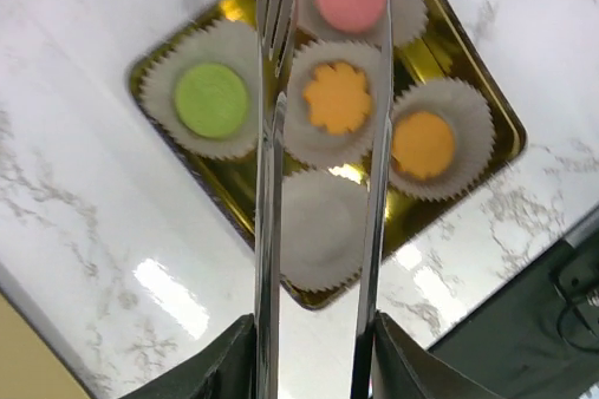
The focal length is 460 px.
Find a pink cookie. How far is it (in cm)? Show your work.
Pixel: (351, 6)
Edge pixels: (318, 8), (383, 8)
Apparent size = 383 − 318 = 65 px
True size ≈ 4.1 cm
Depth = focal length × true size / apparent size = 460 × 4.1 / 65 = 29.0 cm
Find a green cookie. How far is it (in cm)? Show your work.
Pixel: (209, 93)
Edge pixels: (184, 73), (239, 128)
Apparent size = √((239 − 184)² + (128 − 73)²) = 78 px
True size ≈ 4.5 cm
Depth = focal length × true size / apparent size = 460 × 4.5 / 78 = 26.5 cm
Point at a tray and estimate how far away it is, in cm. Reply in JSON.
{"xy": [443, 52], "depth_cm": 27.7}
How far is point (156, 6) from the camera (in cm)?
28.2
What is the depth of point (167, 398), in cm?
8.2
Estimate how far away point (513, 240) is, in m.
0.34
